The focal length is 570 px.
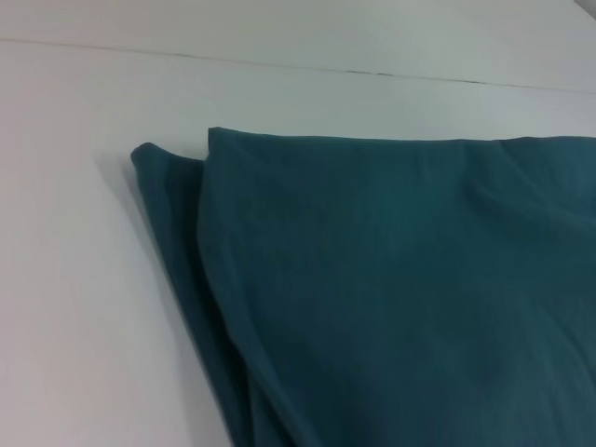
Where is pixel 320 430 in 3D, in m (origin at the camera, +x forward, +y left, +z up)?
(0.225, -0.011, -0.080)

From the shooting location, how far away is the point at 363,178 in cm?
34.5

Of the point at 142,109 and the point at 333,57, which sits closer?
the point at 142,109

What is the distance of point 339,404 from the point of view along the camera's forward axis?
236 millimetres

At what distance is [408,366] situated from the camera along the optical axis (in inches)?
10.30

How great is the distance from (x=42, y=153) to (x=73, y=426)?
0.14m

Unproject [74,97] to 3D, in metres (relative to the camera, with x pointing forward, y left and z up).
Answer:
(0.307, 0.116, 0.070)

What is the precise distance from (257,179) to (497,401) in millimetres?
162

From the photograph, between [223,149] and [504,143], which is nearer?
[223,149]

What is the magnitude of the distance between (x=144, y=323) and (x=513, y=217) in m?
0.27

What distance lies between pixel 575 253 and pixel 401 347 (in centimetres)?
18.2

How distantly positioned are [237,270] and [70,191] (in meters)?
0.09

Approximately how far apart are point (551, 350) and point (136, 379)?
0.725ft

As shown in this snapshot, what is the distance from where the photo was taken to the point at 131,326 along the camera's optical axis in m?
0.23

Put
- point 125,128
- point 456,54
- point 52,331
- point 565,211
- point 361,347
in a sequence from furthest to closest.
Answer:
point 456,54, point 565,211, point 125,128, point 361,347, point 52,331

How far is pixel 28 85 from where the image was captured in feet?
0.98

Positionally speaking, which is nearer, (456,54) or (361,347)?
(361,347)

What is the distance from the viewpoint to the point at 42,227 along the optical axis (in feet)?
0.80

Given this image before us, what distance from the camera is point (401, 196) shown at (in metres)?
0.36

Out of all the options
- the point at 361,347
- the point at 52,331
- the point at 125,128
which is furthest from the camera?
the point at 125,128

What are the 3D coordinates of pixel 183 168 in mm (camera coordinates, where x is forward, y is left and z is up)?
(288, 55, 30)

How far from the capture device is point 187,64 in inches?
14.52

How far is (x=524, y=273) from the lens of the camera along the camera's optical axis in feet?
1.15
